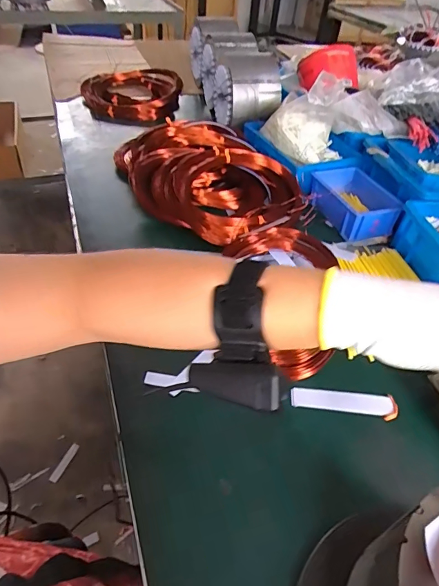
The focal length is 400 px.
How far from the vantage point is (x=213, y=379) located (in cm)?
28.9

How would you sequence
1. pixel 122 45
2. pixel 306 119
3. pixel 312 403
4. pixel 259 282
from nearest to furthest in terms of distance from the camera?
pixel 259 282
pixel 312 403
pixel 306 119
pixel 122 45

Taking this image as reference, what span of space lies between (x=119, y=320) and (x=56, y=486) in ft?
3.367

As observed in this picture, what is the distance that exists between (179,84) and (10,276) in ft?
2.899

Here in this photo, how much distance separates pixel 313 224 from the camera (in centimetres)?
67.6

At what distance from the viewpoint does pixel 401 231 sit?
2.029 feet

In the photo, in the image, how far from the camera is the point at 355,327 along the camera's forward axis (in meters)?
0.254

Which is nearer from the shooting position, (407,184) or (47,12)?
(407,184)

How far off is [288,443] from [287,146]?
56.0cm

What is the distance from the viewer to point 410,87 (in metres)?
0.788

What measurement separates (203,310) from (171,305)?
23mm

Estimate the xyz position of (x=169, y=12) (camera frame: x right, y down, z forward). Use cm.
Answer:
(-20.7, -115.8, 166.6)

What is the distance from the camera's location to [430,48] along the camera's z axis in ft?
3.784

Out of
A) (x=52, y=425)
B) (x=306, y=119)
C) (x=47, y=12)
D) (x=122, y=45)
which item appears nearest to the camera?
(x=306, y=119)

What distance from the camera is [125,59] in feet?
4.272

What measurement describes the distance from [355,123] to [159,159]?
0.366 metres

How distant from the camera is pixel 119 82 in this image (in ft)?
3.453

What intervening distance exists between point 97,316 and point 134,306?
0.094 feet

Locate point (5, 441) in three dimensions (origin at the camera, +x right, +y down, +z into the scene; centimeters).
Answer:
(-62.8, 43.8, 118.5)

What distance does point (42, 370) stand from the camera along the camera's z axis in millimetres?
1369

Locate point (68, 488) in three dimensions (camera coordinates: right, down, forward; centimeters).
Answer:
(-40.9, 52.9, 109.3)

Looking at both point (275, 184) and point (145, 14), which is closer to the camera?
point (275, 184)

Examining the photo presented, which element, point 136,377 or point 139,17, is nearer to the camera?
point 136,377
